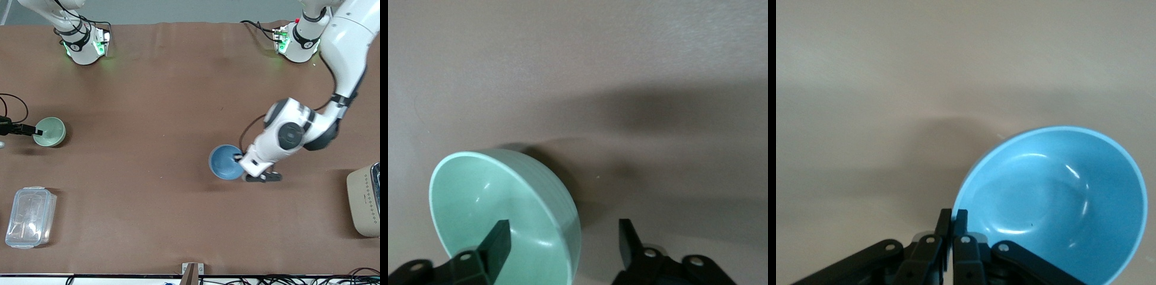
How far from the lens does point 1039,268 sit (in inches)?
3.75

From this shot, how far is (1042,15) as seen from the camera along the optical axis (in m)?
0.225

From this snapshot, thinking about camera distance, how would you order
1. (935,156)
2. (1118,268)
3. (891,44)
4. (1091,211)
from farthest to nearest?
(935,156) > (891,44) > (1091,211) > (1118,268)

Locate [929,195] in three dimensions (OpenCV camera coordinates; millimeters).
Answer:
(-42, 56, 256)

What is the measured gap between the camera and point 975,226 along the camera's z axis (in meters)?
0.179

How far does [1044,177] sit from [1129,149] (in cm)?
16.6

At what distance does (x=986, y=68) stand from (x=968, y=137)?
73 millimetres

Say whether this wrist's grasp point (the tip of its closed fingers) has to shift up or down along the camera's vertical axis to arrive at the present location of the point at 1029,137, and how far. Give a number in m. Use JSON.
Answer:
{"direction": "up", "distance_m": 0.068}

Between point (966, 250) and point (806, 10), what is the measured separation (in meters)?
0.236

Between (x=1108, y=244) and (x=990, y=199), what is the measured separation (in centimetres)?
9.0

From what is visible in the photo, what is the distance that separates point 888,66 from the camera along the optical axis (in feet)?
0.717

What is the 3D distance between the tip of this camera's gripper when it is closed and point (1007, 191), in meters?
0.052

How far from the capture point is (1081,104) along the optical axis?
253 millimetres

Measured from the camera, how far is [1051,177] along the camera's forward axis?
0.180m

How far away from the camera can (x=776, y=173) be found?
0.230m

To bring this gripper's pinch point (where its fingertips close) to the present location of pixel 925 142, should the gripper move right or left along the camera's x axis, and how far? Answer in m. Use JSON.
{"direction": "left", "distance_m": 0.034}

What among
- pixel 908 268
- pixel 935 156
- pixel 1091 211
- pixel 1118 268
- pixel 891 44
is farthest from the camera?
pixel 935 156

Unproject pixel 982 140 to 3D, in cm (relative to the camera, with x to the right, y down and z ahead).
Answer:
(1.6, -0.6, 24.8)

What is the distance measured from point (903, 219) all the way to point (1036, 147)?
0.174 m

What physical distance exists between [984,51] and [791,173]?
231 mm

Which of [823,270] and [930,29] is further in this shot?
[930,29]

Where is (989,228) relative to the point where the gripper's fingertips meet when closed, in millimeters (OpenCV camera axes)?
(28, 5, 20)

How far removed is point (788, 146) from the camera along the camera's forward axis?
22.5 centimetres

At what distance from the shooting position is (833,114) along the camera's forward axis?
22.3cm

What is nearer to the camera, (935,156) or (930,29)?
(930,29)

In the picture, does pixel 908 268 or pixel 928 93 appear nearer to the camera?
pixel 908 268

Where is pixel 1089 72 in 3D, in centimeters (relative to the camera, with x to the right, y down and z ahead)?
(13.0, -7.8, 24.6)
